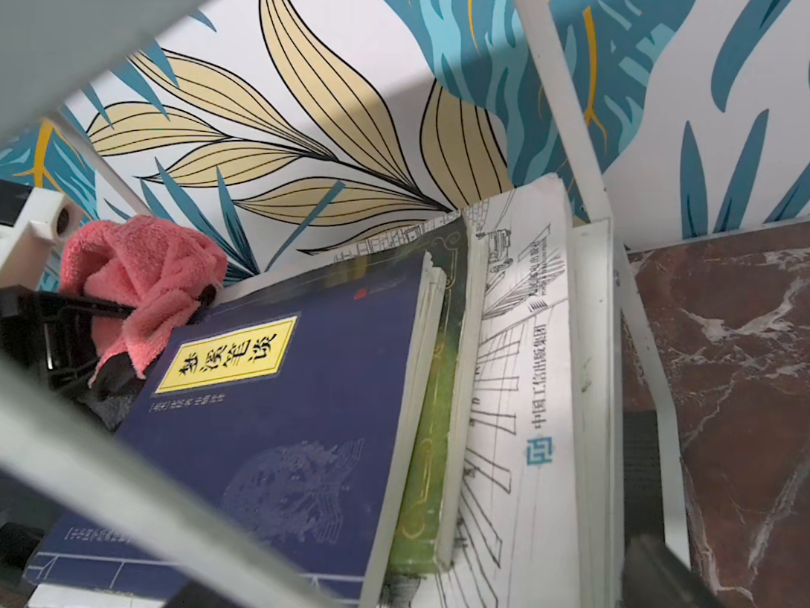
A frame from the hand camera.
Operator: Would an arrow drawn from the gripper pointing away from the blue book at (273, 414) aim to the right or left?
(A) left
(B) right
Robot: B
Operator: If the fluffy pink cloth at (144, 262) were pushed a little toward the right edge of the frame, would it get farther from the centre?
(A) no
(B) yes
Robot: A
Operator: Would pushing the blue book at (273, 414) toward the gripper mean moving it leftward in the camera's view?
(A) yes
(B) no
Robot: B
